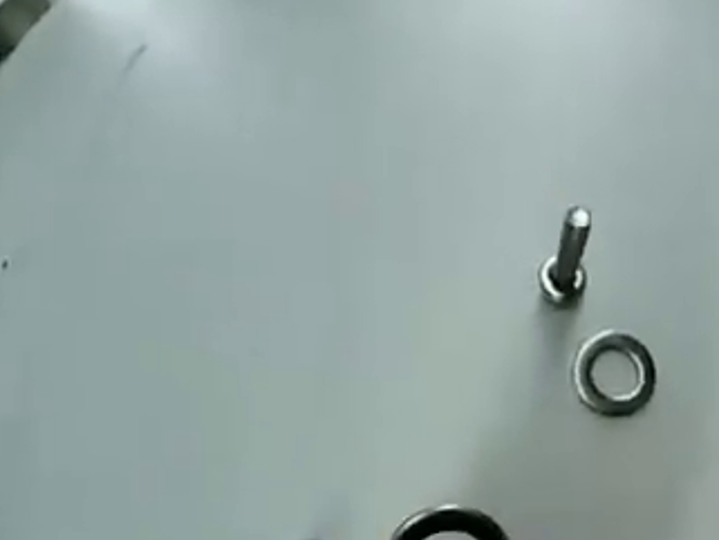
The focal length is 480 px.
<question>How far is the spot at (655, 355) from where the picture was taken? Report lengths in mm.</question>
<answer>173 mm</answer>
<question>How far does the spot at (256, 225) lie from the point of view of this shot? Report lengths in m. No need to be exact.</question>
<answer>0.26 m</answer>
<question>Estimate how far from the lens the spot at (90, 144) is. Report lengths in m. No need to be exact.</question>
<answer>0.37 m</answer>
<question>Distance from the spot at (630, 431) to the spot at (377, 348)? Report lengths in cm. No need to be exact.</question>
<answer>12 cm</answer>
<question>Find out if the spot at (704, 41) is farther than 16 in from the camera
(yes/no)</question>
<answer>No</answer>
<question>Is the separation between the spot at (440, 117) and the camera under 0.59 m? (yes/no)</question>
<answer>Yes</answer>
